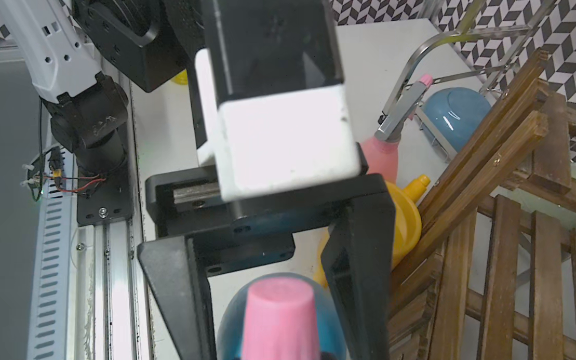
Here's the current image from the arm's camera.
Okay, the spot at (x=343, y=138) versus the spot at (x=99, y=314): which one's closer to the camera?
The spot at (x=343, y=138), by the look of it.
How far into the scene is the spot at (x=24, y=291), counting from the camera? A rough figure will do.
I'd estimate 388 millimetres.
Is the spot at (x=75, y=167) farther from the camera than the spot at (x=70, y=143), or is it the other way around?
The spot at (x=75, y=167), it's more distant.
Between the spot at (x=71, y=238) and the spot at (x=305, y=311), which is at greater depth?
Probably the spot at (x=71, y=238).
How far are the spot at (x=343, y=138) and the spot at (x=75, y=167) from each other? A rough figure will do.
About 526 millimetres.
If I drew a straight line from the spot at (x=24, y=291) to the spot at (x=305, y=311), how long would it be? A rough figure will do.
Just about 462 millimetres.
